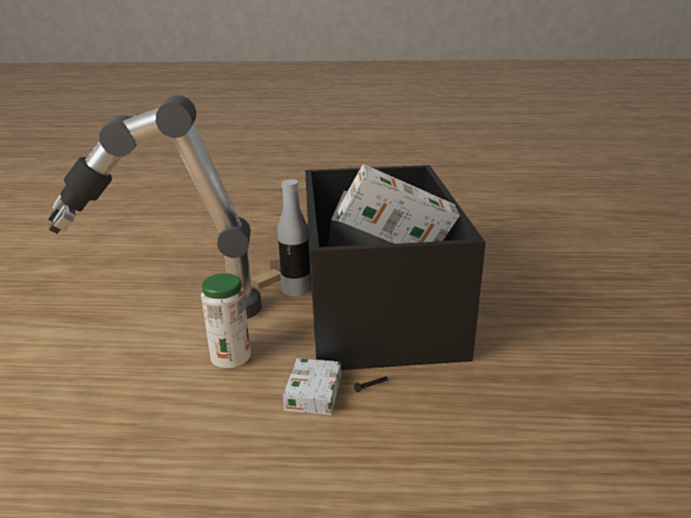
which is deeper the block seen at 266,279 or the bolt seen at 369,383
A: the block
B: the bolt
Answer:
A
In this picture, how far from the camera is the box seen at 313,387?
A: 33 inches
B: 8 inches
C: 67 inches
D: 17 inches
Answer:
A
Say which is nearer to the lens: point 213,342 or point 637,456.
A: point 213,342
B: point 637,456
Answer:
B
